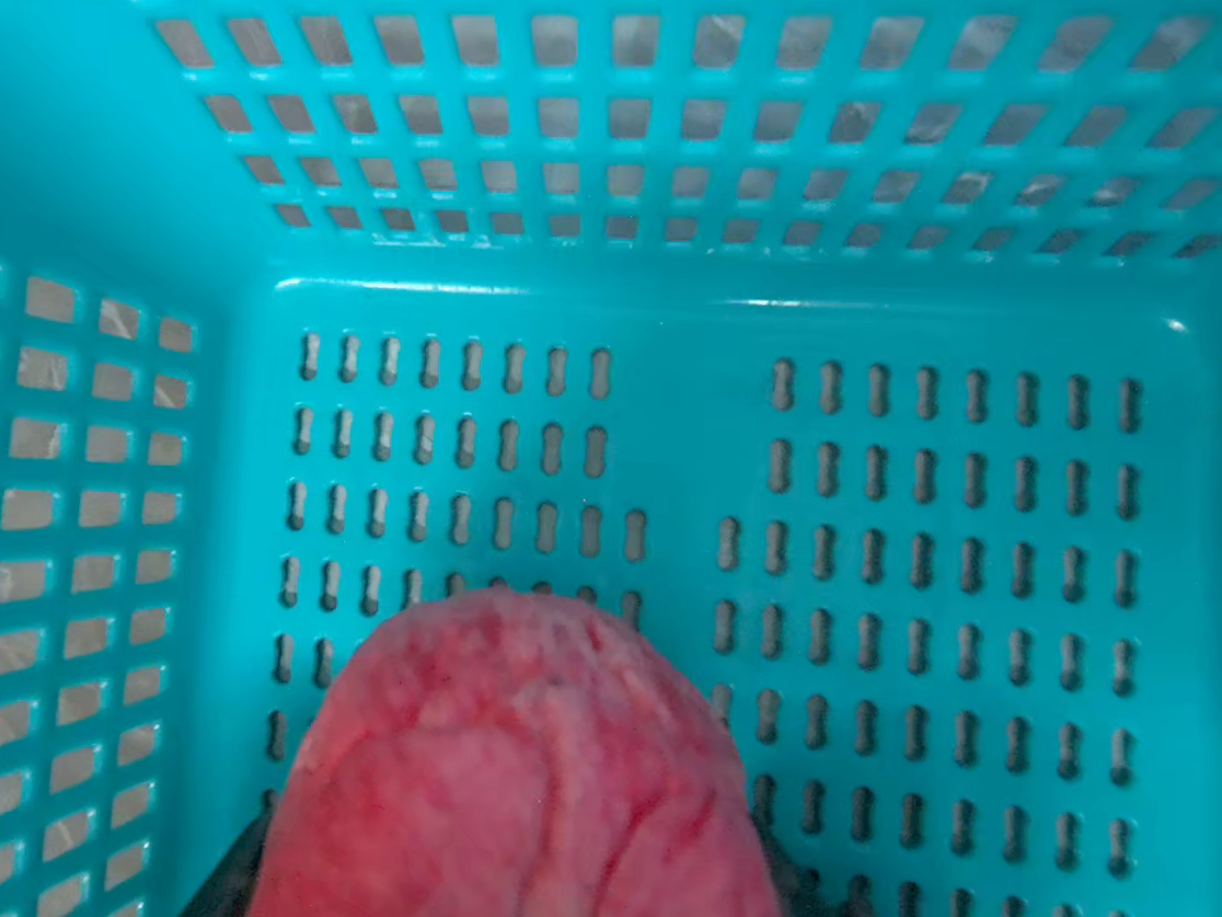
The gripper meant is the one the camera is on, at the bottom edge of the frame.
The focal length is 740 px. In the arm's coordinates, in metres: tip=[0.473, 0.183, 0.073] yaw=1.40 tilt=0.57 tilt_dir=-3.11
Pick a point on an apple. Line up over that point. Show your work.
Apple: pixel (505, 856)
Going straight down, the gripper lands at: (515, 862)
Offset right in the picture ≈ 0.003 m
Offset up in the picture ≈ 0.013 m
Picture right, in the arm's axes = (cos(yaw), sin(yaw)) = (cos(1.40), sin(1.40)) = (0.170, 0.985)
Picture up, in the arm's axes = (-sin(yaw), cos(yaw)) = (-0.985, 0.170)
Move = offset right * picture right + offset up * picture up = 0.003 * (0.170, 0.985) + 0.013 * (-0.985, 0.170) = (-0.012, 0.005) m
New position = tip + move = (0.473, 0.183) + (-0.012, 0.005) = (0.461, 0.188) m
Distance to move = sqrt((-0.012)^2 + 0.005^2) = 0.013 m
Lined up to begin with (within 0.02 m)? 0.013 < 0.02, so yes
